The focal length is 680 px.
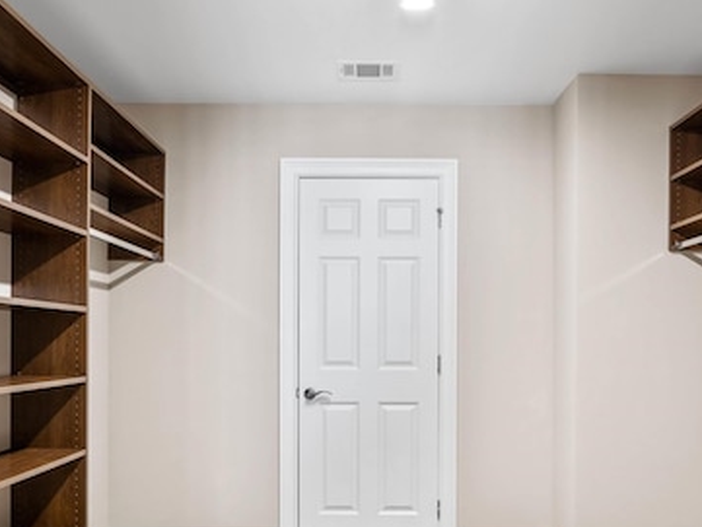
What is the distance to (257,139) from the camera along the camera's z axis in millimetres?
4058

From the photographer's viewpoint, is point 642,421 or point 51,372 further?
point 642,421

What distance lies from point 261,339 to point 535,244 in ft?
5.49

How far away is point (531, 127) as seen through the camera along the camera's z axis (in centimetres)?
399

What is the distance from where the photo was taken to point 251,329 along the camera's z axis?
3956 mm

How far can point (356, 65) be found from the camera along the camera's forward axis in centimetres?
347

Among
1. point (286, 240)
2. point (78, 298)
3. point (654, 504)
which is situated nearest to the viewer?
point (78, 298)

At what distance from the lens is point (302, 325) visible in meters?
3.94

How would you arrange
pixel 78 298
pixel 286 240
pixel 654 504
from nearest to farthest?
pixel 78 298
pixel 654 504
pixel 286 240

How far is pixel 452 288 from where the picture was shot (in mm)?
3892

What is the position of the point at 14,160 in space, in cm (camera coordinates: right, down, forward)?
(-137, -41, 291)

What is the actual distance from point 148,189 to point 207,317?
0.78 metres

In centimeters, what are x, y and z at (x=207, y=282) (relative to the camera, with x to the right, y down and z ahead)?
(-83, 12, 399)

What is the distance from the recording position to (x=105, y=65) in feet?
11.7

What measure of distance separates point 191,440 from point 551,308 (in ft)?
7.25

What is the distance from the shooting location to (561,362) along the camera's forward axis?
3.70 metres

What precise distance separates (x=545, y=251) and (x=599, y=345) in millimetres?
681

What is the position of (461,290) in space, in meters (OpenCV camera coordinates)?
(0.64, 0.16, 3.90)

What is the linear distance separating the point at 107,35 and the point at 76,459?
1.86 m

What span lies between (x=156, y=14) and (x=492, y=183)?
1.97 metres

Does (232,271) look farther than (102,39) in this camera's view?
Yes

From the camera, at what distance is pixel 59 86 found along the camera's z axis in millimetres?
2938

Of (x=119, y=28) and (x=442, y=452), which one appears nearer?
(x=119, y=28)
